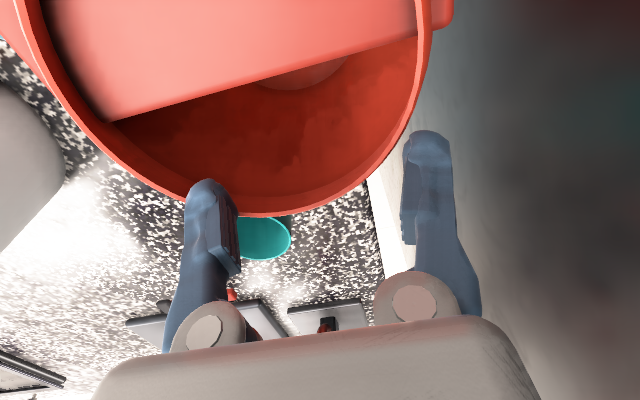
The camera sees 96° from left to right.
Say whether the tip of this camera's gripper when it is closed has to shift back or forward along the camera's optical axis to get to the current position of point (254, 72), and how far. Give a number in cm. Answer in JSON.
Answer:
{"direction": "back", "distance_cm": 1.7}

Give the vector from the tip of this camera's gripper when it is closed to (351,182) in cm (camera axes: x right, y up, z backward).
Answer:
(1.6, -0.2, -0.4)

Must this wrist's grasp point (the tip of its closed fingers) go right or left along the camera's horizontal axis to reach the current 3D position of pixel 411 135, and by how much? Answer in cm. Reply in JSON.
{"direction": "right", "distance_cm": 3.6}

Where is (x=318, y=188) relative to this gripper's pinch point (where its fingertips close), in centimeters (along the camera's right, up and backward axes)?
(0.2, -0.4, -2.9)

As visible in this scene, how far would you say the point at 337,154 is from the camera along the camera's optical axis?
16.5cm

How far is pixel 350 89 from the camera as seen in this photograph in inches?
8.21

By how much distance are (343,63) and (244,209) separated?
0.18 meters

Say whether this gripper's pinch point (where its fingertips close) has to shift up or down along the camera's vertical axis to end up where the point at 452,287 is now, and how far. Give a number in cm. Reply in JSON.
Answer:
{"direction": "down", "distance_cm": 3.0}

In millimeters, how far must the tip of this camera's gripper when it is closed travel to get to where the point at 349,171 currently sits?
30

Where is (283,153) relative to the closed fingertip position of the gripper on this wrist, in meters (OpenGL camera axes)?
(-0.021, 0.020, -0.066)

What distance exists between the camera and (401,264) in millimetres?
2004

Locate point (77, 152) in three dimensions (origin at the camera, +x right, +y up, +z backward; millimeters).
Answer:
(-267, 52, -318)

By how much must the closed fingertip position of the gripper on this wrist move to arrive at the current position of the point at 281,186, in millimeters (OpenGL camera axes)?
(-19, -3, -40)

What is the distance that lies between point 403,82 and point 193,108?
0.13m

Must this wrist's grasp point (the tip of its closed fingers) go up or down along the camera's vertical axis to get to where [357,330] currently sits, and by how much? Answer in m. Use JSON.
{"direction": "down", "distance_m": 0.032}

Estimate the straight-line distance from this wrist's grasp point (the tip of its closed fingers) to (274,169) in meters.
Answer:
0.06

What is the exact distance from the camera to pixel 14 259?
438 mm

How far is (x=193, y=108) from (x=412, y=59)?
0.442ft

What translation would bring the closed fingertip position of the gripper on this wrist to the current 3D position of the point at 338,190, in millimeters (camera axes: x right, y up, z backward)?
(11, -6, -8)

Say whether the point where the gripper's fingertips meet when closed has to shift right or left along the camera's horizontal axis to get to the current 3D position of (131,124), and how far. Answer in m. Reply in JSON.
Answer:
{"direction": "left", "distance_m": 0.086}
